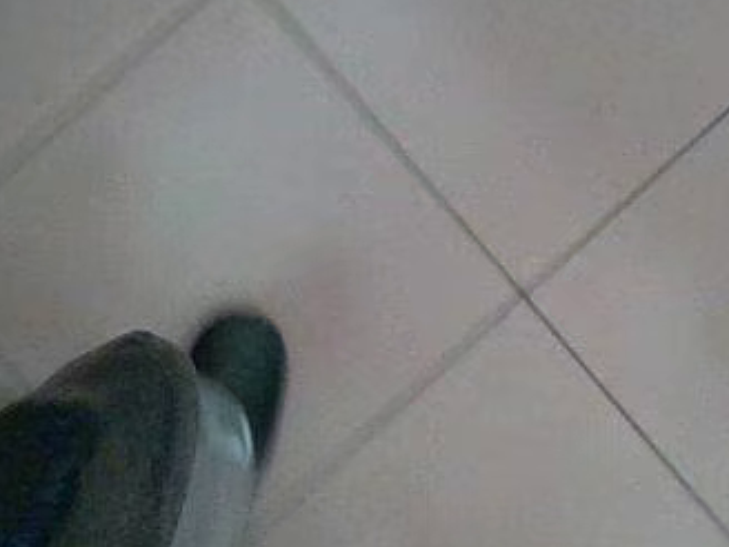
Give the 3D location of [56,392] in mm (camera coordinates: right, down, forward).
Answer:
(-27, 11, 80)

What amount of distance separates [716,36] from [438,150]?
0.22m

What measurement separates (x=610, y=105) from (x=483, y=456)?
0.27m

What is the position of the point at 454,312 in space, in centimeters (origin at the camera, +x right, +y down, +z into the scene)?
(6.5, 2.9, 64.8)

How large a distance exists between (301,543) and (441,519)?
4.08 inches

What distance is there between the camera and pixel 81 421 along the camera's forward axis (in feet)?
0.25

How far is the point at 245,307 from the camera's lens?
0.63 meters

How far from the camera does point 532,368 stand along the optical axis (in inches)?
25.70

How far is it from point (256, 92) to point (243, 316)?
15.5cm

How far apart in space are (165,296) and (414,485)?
0.22 meters

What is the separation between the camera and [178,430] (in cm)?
9.7

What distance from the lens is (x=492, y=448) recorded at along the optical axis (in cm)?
65.0

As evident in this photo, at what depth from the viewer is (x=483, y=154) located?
0.64 metres

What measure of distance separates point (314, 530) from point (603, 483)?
217 millimetres

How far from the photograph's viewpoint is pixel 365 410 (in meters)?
0.65

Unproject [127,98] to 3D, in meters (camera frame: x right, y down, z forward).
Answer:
(-0.161, -0.118, 0.622)

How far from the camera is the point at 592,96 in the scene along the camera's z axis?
2.123 ft

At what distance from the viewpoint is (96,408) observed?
0.08m
